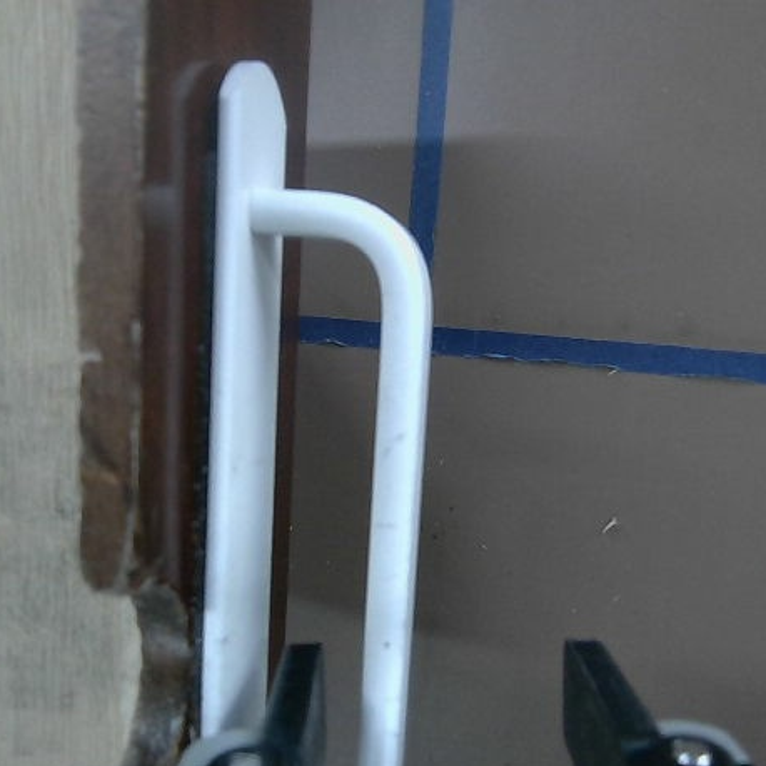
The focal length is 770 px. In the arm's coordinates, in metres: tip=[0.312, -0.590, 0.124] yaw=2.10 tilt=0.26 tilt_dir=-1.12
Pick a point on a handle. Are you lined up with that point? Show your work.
Handle: at (259, 212)
Going straight down, the gripper lands at: (506, 538)
Offset right in the picture ≈ -0.026 m
Offset up in the picture ≈ 0.095 m
Picture right, in the arm's axes = (cos(yaw), sin(yaw)) = (cos(2.10), sin(2.10)) = (-0.505, 0.863)
Picture up, in the arm's axes = (-sin(yaw), cos(yaw)) = (-0.863, -0.505)
Move = offset right × picture right + offset up × picture up = -0.026 × (-0.505, 0.863) + 0.095 × (-0.863, -0.505) = (-0.069, -0.070) m
New position = tip + move = (0.312, -0.590) + (-0.069, -0.070) = (0.243, -0.660) m
Distance to move = √((-0.069)² + (-0.070)²) = 0.098 m
Lined up (within 0.02 m)? 0.098 ≥ 0.02, so no
